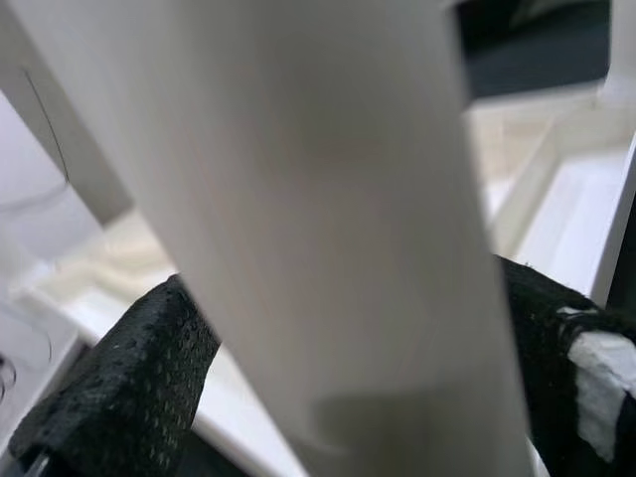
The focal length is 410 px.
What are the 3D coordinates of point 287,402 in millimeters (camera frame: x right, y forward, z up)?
(-6, 69, -28)

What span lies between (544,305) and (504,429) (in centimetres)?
2.3

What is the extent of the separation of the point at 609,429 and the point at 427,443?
25 mm

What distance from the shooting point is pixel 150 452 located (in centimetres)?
6.3

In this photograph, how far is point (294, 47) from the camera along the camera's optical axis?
0.171 ft

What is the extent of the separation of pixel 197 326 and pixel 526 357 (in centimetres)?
6.0

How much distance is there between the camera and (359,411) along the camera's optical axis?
0.209 ft

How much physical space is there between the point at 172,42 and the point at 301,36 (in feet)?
0.055

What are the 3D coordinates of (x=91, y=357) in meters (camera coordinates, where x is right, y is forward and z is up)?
(-0.035, 0.062, -0.018)

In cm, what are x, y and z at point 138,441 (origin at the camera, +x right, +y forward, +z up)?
(-2.8, 6.0, -3.1)

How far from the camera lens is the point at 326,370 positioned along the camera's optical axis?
2.44 inches

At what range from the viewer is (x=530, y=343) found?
0.068 metres

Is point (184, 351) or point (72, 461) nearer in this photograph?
point (72, 461)

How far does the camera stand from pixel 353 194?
5.7 centimetres

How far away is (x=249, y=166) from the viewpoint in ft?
0.188

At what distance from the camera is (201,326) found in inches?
3.09

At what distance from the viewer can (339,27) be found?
0.169 ft
